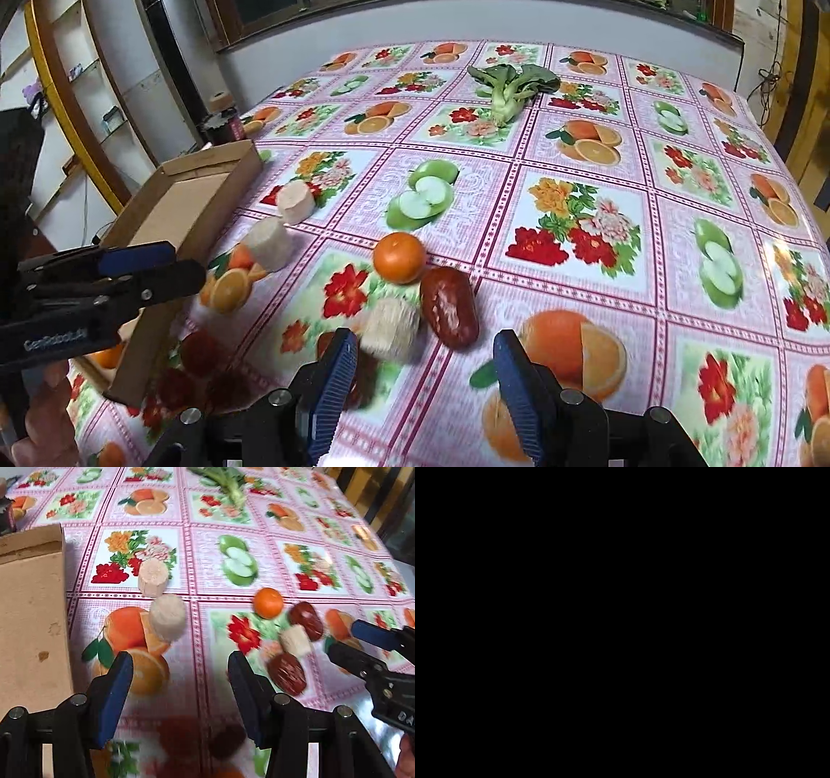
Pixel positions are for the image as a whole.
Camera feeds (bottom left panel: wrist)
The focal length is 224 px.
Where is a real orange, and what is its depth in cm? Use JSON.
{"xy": [268, 602], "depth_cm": 21.0}
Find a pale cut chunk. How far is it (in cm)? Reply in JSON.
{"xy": [295, 639], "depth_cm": 18.6}
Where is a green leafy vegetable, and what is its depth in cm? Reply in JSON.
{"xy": [224, 481], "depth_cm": 36.9}
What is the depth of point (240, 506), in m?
0.344
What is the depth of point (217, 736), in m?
0.153
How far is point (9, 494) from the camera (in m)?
0.330
